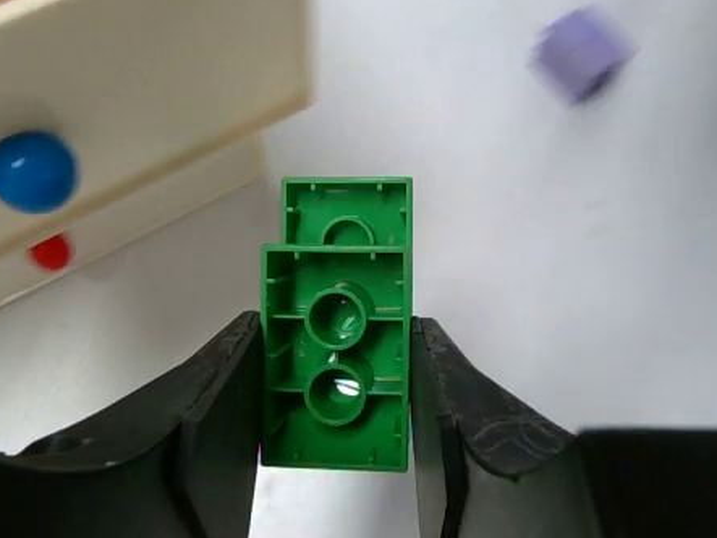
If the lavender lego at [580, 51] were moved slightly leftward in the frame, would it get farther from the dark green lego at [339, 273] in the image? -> no
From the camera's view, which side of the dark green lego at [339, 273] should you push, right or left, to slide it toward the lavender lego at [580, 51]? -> left
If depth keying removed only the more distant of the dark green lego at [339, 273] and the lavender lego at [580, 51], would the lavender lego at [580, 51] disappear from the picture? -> yes
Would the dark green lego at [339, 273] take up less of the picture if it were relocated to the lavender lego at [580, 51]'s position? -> yes
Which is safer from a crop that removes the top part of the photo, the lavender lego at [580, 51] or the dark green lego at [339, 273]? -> the dark green lego
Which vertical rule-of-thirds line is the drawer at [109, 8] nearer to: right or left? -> left
